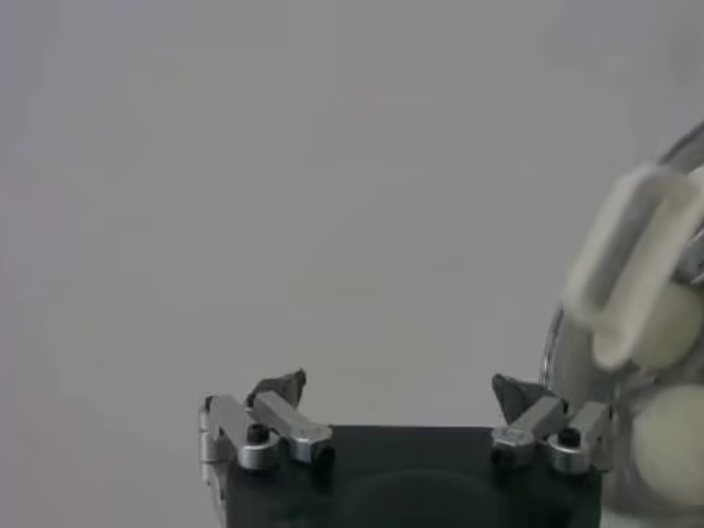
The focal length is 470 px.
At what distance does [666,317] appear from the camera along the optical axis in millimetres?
349

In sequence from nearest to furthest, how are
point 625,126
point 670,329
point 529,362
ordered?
point 670,329 < point 625,126 < point 529,362

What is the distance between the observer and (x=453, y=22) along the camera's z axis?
598 mm

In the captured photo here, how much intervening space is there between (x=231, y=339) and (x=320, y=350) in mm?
127

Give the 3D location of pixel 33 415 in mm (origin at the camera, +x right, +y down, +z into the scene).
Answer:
(-452, 215, 694)

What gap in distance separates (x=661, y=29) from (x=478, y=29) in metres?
0.231

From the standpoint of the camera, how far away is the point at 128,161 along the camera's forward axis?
65.0 cm

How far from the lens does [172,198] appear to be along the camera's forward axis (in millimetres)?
655

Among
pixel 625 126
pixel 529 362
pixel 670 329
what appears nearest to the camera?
pixel 670 329

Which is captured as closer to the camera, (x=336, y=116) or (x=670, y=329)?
(x=670, y=329)

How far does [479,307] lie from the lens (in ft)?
2.130

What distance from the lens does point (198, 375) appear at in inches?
27.02

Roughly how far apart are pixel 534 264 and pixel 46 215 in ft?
2.180

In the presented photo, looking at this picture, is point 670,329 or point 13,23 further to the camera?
point 13,23

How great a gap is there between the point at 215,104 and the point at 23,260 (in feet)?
1.102

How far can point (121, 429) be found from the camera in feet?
2.279

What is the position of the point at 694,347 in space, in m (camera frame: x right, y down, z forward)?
(0.266, 0.065, 0.347)

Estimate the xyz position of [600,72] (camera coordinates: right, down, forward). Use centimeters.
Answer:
(31.4, -24.2, 57.4)

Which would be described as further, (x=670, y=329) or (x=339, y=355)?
(x=339, y=355)

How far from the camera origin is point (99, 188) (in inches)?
25.73

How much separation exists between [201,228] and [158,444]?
1.054 ft

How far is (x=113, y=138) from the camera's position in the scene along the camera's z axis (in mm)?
647

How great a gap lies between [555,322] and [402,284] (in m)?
0.269
